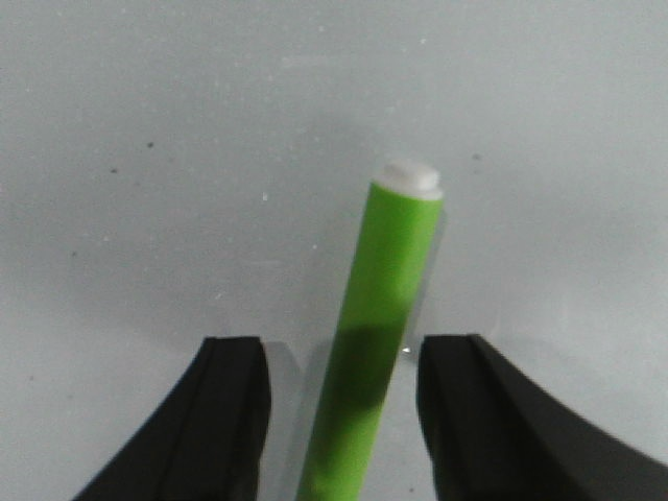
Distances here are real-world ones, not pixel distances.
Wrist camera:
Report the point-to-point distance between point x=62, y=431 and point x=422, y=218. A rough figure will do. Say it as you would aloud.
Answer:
four inches
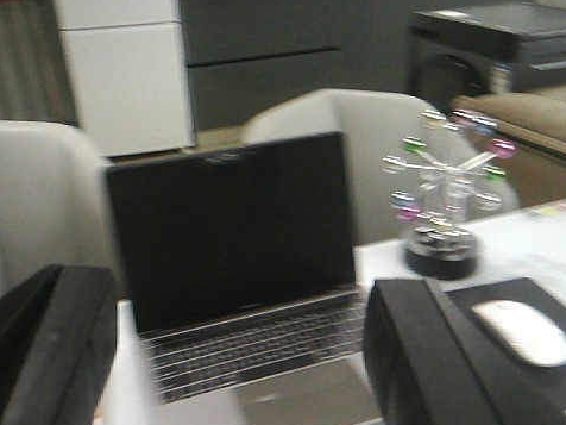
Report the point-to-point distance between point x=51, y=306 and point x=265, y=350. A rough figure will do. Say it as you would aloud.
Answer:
twenty-three inches
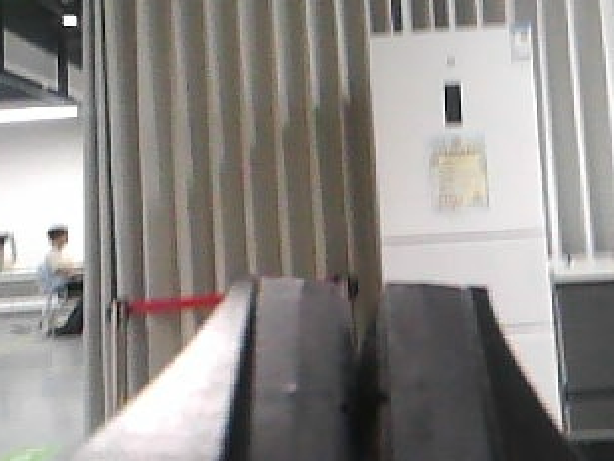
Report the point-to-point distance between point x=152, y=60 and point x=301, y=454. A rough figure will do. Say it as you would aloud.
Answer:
one hundred seventy-five inches
